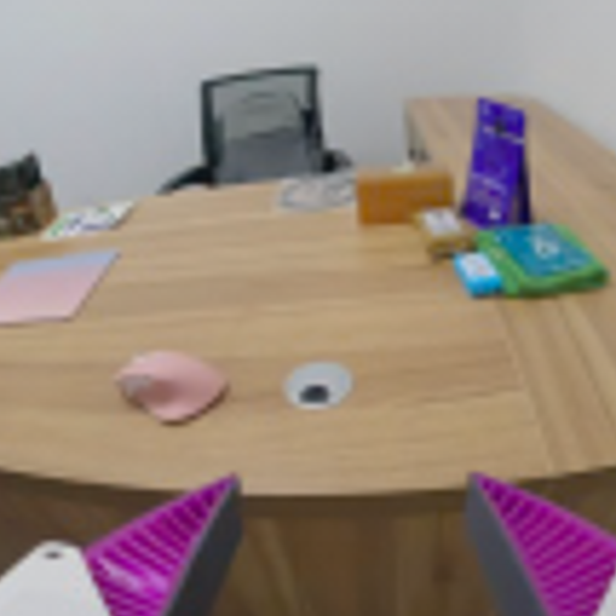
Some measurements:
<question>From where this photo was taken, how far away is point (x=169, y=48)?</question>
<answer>1872 millimeters</answer>
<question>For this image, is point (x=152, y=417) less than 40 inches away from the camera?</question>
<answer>yep</answer>
